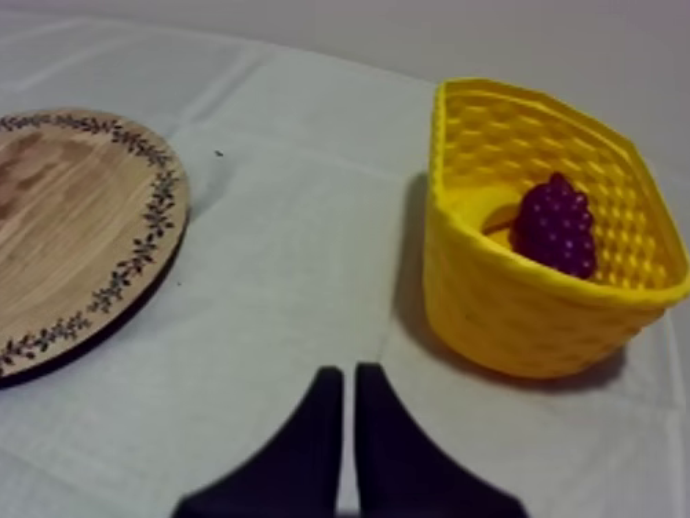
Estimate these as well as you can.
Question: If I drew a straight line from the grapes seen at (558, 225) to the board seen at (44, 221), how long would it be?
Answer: 38.6 cm.

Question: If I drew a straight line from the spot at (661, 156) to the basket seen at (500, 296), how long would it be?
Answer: 47.6 cm.

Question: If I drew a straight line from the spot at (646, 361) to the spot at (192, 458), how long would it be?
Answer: 32.3 cm.

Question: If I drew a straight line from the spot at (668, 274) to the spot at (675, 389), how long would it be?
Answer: 10.2 cm.

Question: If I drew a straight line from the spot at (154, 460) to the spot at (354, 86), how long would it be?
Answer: 44.4 cm.

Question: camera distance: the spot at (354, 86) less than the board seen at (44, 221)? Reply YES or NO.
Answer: NO.

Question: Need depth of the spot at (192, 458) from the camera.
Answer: 25.8 cm.

